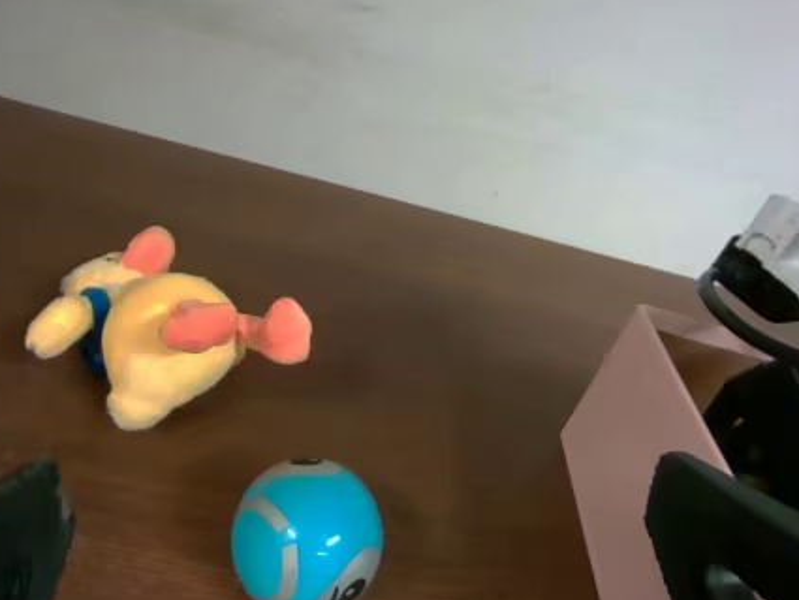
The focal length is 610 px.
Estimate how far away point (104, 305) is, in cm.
30.3
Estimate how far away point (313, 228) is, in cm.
52.3
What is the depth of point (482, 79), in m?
0.56
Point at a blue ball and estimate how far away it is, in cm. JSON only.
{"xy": [307, 521], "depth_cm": 21.6}
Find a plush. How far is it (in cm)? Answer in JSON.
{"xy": [156, 326], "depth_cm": 27.7}
